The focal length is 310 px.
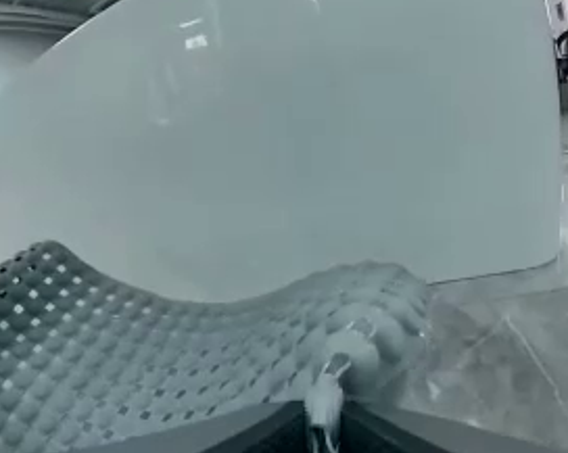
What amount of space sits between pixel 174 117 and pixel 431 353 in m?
0.482

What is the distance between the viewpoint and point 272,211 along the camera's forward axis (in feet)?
1.580

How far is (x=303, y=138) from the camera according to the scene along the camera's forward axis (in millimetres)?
432

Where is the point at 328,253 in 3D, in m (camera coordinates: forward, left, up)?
(0.480, -0.068, -0.042)

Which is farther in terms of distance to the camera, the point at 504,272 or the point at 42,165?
the point at 42,165

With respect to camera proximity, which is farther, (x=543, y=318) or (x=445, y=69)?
(x=445, y=69)

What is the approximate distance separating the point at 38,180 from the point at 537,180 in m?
0.898

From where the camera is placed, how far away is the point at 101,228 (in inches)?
22.93

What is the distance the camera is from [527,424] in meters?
0.197

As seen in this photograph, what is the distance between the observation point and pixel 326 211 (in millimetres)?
459

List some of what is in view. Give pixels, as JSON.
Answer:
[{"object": "mat", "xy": [120, 330]}]

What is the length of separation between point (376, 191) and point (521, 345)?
0.891 ft

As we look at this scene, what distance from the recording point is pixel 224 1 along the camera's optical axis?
391mm

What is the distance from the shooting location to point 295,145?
438 mm

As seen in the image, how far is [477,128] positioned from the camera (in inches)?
14.48

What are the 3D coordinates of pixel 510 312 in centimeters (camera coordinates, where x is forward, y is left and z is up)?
(33.5, -28.7, -10.9)

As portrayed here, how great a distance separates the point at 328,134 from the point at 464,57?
0.208 metres

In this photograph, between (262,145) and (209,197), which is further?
(209,197)
